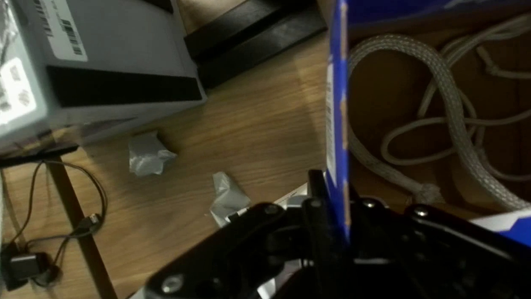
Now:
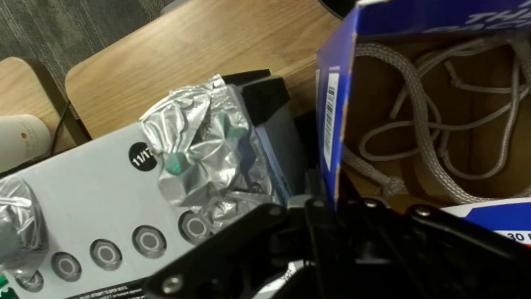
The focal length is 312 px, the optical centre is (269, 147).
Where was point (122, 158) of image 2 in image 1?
out of view
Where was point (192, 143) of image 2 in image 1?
out of view
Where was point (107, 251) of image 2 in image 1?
out of view
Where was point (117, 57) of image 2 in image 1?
out of view
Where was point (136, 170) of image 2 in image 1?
out of view
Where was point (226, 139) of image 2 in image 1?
out of view
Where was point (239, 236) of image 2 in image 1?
on the gripper
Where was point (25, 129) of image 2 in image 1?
out of view
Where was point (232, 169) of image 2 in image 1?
out of view
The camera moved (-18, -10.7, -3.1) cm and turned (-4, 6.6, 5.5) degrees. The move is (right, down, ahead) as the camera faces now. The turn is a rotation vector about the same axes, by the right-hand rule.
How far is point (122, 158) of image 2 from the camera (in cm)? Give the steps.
Same point in image 1: out of view, so can't triangulate
Depth ≈ 19.5 cm
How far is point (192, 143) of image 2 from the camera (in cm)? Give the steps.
Same point in image 1: out of view, so can't triangulate
Depth ≈ 17.1 cm
